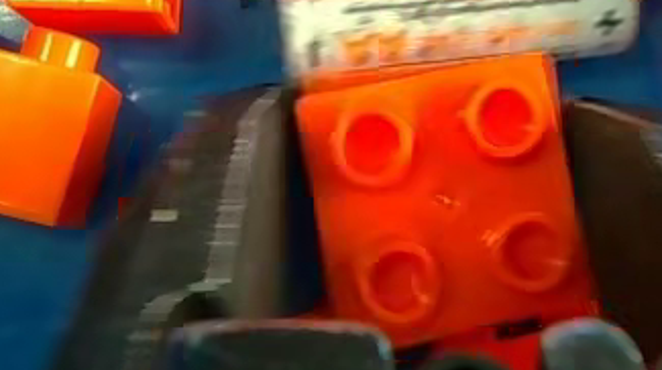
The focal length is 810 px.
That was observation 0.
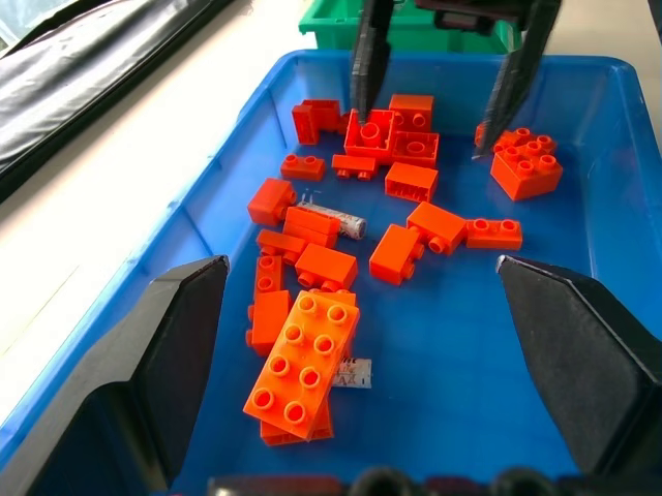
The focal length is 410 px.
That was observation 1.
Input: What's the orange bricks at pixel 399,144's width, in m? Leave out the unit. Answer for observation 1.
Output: 0.029
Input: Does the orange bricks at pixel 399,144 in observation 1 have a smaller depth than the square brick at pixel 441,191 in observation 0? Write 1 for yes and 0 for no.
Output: 0
